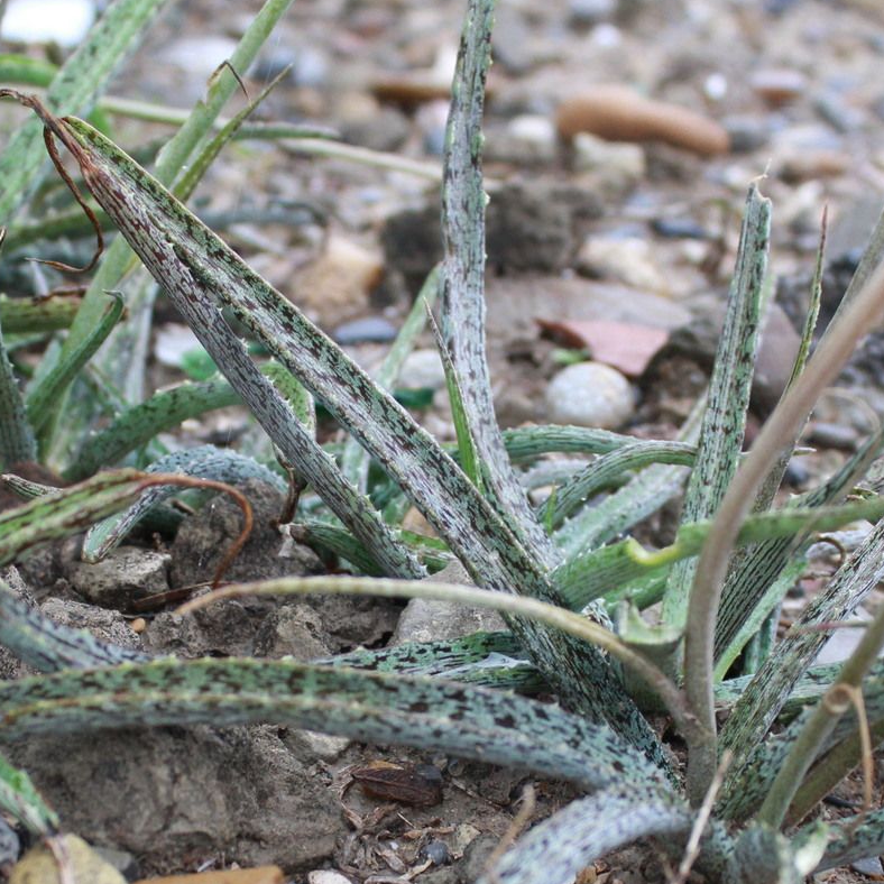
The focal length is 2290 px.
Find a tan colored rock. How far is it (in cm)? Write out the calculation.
Location: (637, 121)
Endpoints: (560, 106), (725, 136)
Span in the image = sqrt((725 - 560)**2 + (136 - 106)**2) = 168 px
True span ~ 4.2 cm
Distance from the camera = focal length * true span / span in the image = 2290 * 4.2 / 168 = 57.2 cm
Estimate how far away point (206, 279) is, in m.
0.329
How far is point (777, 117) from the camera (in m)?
0.602
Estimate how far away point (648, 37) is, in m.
0.636
